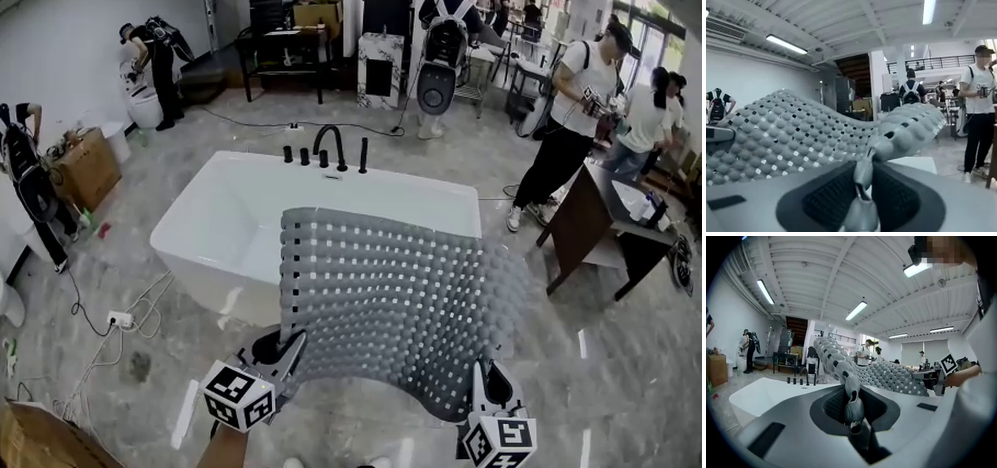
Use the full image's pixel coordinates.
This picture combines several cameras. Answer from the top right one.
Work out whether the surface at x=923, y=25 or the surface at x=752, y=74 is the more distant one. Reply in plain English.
The surface at x=752, y=74 is more distant.
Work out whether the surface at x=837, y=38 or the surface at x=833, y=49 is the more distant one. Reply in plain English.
The surface at x=833, y=49 is more distant.
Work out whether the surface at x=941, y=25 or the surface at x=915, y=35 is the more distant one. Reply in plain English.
The surface at x=915, y=35 is more distant.
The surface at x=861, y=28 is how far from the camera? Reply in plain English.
Approximately 2.49 m.
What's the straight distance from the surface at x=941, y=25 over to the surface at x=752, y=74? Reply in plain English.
Roughly 4.96 m in a straight line.
